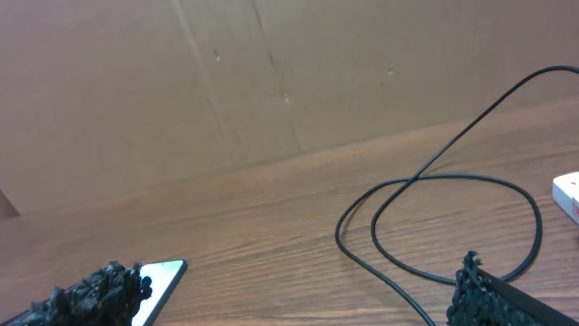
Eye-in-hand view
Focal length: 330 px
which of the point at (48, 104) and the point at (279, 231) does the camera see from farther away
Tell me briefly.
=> It would be the point at (48, 104).
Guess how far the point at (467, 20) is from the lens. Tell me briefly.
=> Around 505 mm.
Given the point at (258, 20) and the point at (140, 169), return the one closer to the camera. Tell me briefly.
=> The closer one is the point at (258, 20).
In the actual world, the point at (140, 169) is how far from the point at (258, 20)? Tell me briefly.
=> Approximately 435 mm.
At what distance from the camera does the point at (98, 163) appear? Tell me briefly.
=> It's 782 mm away.
